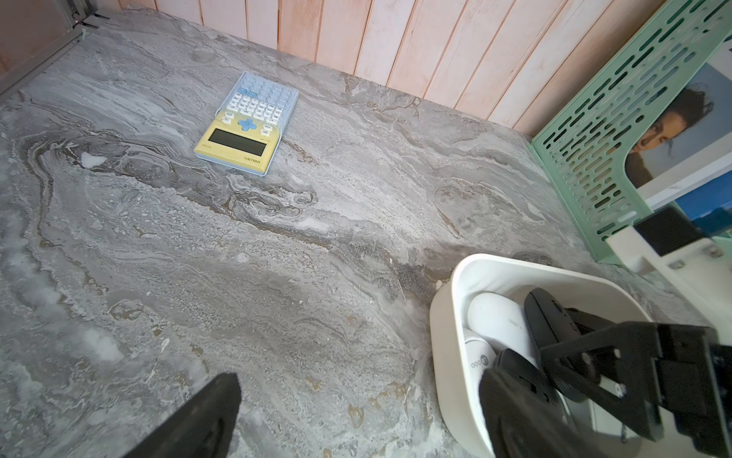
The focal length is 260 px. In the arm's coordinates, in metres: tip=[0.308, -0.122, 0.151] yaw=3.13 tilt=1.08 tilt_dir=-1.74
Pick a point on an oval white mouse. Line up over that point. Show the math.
Oval white mouse: at (496, 318)
Going straight down, the gripper lands at: (312, 400)
Offset right in the image ~ 0.178 m
Offset up in the image ~ 0.066 m
Image right, in the arm's axes = (cos(yaw), sin(yaw)) = (cos(3.13), sin(3.13)) = (-1.000, 0.012)
Image up, in the arm's axes = (-sin(yaw), cos(yaw)) = (-0.012, -1.000)
Move = offset right * image right + offset up * image up = 0.178 * (-1.000, 0.012) + 0.066 * (-0.012, -1.000) = (-0.179, -0.064) m
Goal = tip + move = (0.308, -0.122) + (-0.179, -0.064) = (0.129, -0.186) m
Distance to move = sqrt((-0.179)**2 + (-0.064)**2) = 0.190 m
Lined up before moving (within 0.02 m)? 0.190 >= 0.02, so no
